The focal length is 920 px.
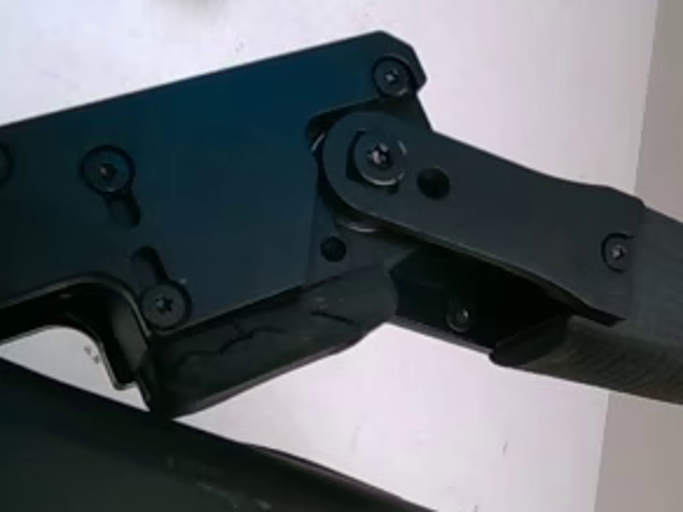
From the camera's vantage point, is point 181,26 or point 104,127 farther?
point 181,26

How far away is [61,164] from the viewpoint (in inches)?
3.06

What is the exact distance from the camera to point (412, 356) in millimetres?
429

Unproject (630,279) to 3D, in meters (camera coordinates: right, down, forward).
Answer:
(0.030, 0.002, 0.092)

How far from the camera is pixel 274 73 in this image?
8.6cm

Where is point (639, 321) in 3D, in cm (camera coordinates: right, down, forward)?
(3.0, 0.7, 9.1)

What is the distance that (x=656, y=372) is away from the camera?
97 millimetres

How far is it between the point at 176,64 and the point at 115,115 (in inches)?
9.06

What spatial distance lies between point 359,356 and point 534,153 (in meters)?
0.246

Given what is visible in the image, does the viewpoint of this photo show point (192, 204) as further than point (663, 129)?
No

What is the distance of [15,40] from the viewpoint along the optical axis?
0.825 ft

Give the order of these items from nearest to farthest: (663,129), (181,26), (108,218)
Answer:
(108,218) → (181,26) → (663,129)

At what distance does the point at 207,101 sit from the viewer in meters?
0.083

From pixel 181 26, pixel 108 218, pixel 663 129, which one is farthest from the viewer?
pixel 663 129

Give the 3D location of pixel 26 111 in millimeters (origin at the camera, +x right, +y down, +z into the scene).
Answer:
(-82, -38, 254)

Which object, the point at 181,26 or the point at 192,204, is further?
the point at 181,26

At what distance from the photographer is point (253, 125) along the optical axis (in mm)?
84

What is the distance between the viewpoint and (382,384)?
40.6 centimetres

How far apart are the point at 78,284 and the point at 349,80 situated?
3.2cm

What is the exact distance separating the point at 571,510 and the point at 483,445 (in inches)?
6.72

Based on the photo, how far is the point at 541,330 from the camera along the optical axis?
0.095 meters

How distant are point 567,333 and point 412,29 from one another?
368 mm
